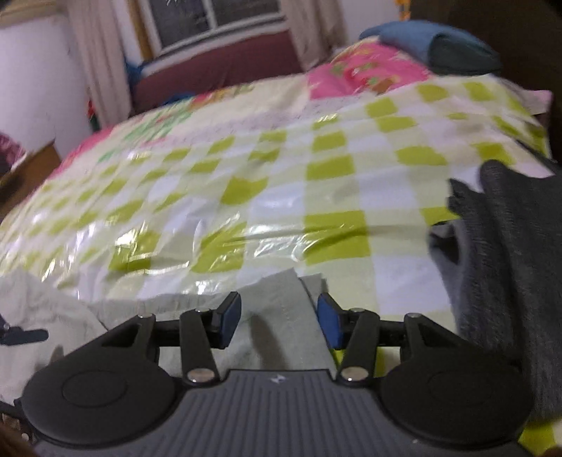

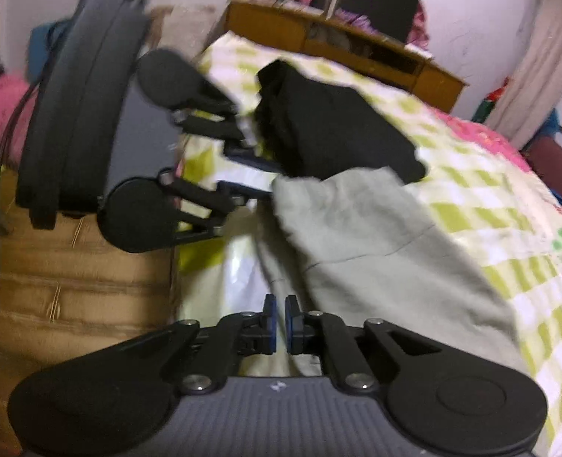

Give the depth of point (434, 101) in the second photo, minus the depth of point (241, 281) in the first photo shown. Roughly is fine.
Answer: 1080 millimetres
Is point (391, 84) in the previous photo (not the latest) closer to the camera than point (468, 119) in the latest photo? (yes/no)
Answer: yes
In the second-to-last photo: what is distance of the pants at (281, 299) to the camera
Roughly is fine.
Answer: 163 millimetres
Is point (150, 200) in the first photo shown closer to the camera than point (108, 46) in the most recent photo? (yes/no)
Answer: no
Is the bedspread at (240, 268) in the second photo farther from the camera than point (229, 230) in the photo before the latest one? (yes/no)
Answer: no
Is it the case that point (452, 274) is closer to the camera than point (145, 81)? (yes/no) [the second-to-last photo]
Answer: yes
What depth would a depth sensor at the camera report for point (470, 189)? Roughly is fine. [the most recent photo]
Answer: 405 millimetres
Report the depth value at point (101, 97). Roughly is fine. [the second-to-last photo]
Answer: 1870 millimetres
